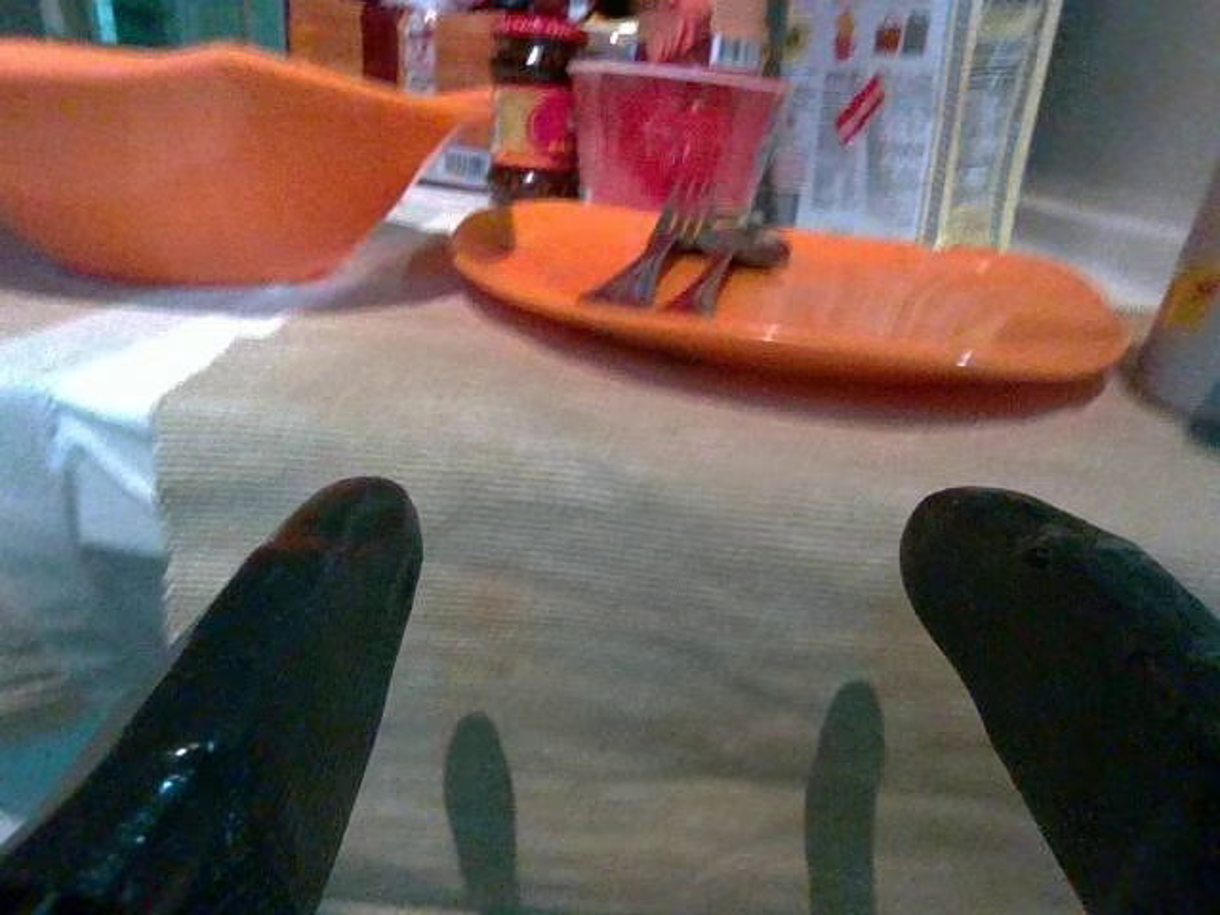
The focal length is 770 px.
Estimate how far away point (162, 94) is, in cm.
15.7
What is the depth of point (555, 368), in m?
0.179
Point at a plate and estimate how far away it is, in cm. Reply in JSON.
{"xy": [553, 248], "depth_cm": 28.7}
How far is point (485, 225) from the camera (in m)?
0.287
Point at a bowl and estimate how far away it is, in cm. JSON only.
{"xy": [658, 124], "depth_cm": 39.6}
